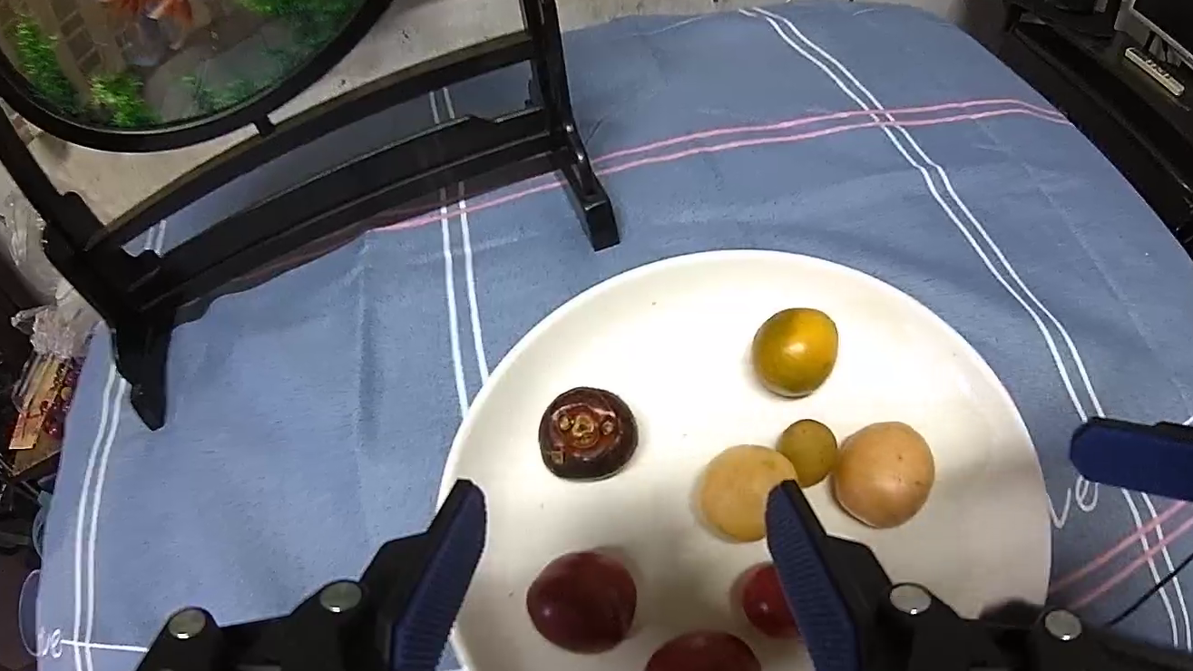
The real-world distance between the white plate at (666, 332) and the dark brown fruit at (585, 430) is approximately 6.5 cm.
To grasp the dark brown fruit at (585, 430), the gripper must open about 4.1 cm.
In this image, the depth of the dark brown fruit at (585, 430) is roughly 22.7 cm.
